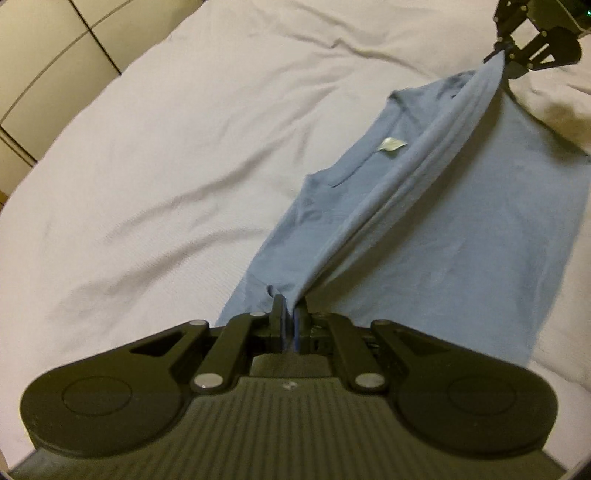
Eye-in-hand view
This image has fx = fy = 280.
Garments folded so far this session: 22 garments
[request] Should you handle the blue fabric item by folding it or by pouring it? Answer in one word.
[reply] Folding
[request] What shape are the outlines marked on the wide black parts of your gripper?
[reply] Round, like ovals
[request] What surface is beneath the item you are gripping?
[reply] A bed with white bedding
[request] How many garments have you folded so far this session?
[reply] I have folded 22 garments so far this session.
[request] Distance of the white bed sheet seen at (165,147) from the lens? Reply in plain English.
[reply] About 37.7 centimeters from the camera.
